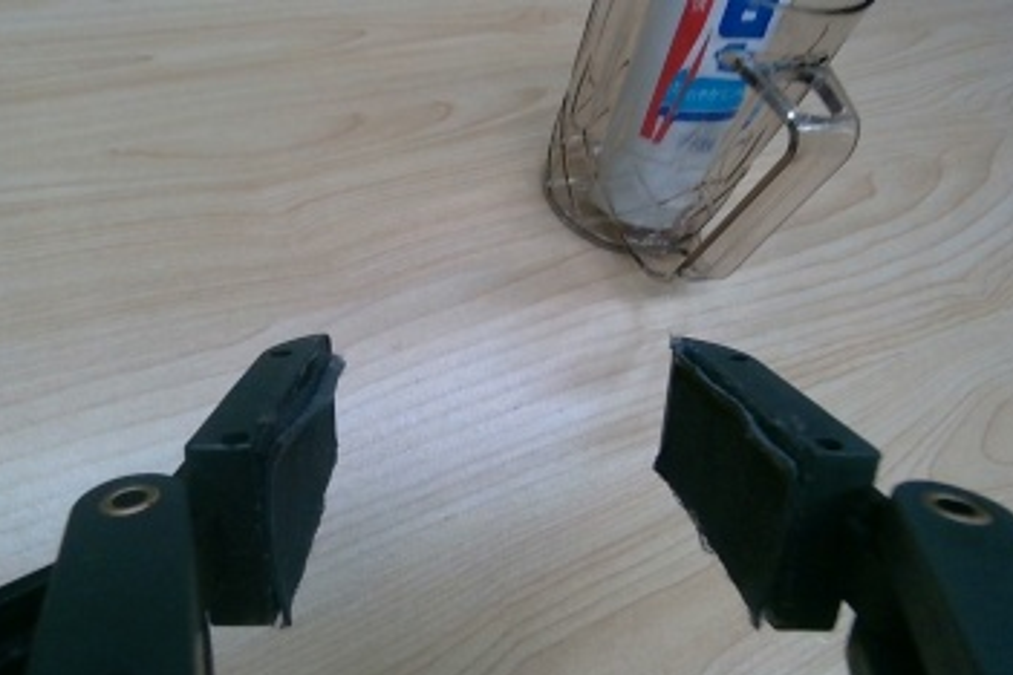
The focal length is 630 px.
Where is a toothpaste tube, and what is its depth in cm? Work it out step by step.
Location: (682, 93)
Edges: (626, 80), (729, 125)
Size in the image = sqrt((729 - 626)^2 + (125 - 80)^2) = 112 px
Real size ≈ 3.5 cm
Distance from the camera = focal length * real size / size in the image = 630 * 3.5 / 112 = 19.7 cm
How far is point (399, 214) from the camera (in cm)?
23.9
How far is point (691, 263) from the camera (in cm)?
20.7
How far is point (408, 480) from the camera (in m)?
0.18
